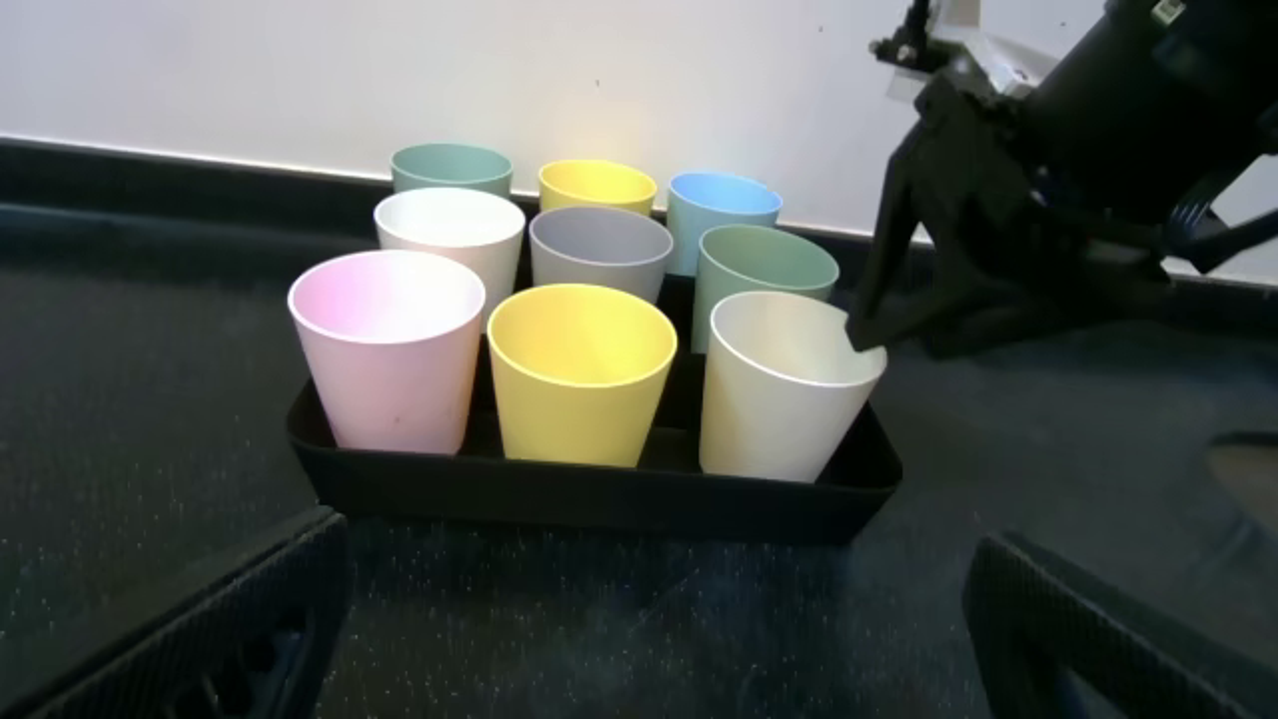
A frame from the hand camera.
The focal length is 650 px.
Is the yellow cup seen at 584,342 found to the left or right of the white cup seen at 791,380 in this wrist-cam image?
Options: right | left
left
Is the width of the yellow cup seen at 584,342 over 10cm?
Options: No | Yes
No
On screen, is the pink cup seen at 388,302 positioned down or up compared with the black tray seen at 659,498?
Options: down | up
up
